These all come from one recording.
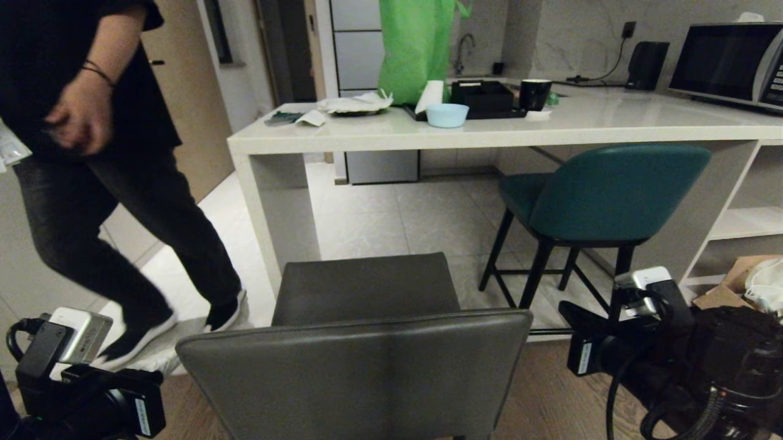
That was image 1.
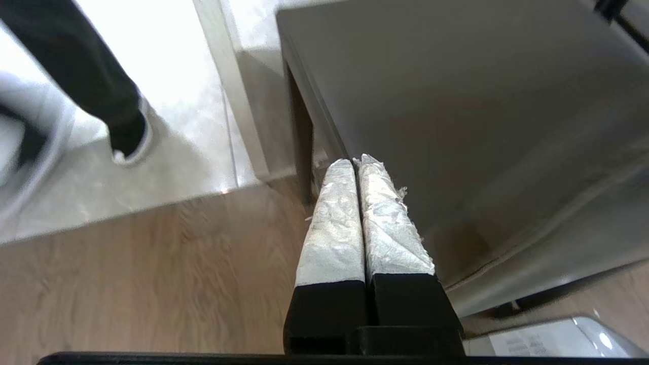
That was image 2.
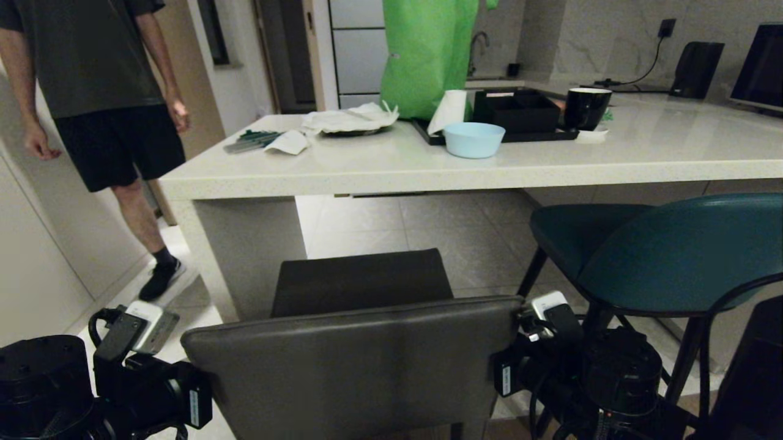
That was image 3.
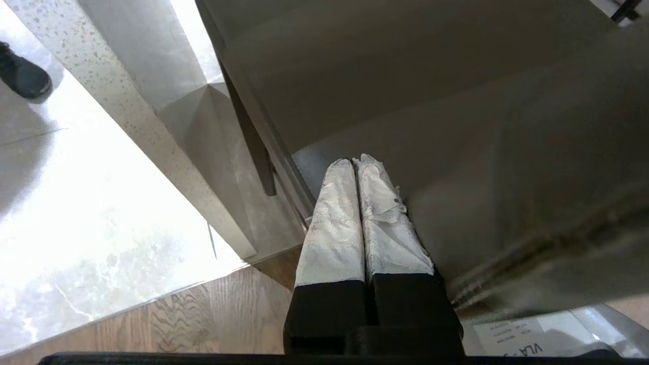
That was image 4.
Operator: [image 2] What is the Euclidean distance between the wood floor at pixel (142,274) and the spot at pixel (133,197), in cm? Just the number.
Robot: 23.8
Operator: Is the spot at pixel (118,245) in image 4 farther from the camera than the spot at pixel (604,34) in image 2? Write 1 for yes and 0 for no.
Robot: 1
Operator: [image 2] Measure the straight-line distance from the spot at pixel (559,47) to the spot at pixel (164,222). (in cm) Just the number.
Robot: 94.0
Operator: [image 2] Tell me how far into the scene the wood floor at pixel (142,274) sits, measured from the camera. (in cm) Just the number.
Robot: 84.4
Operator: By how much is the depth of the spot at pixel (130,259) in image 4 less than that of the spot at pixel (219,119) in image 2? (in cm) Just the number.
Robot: 27.9
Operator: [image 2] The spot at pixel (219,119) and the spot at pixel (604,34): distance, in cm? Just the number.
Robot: 98.8
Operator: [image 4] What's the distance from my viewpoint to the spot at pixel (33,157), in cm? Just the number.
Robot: 95.5
